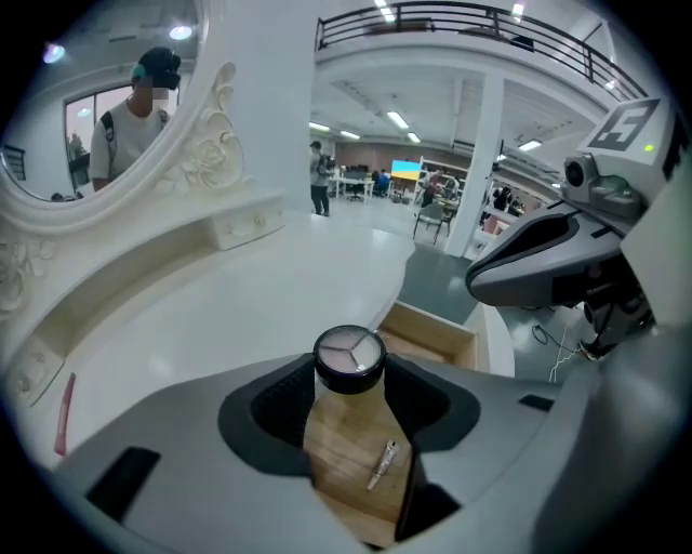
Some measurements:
Prompt: What's the z-distance of the spot at pixel [372, 245] from the camera (mm)? Roughly is fine. Say it as you would aloud.
Response: Three hundred thirty-three millimetres

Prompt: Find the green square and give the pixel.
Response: No green square in this image

Prompt: between the spot at pixel [425, 199] and the spot at pixel [349, 147] which is further from camera
Response: The spot at pixel [349, 147]

Prompt: More than 200 millimetres between the camera and the small round compact?
Response: No

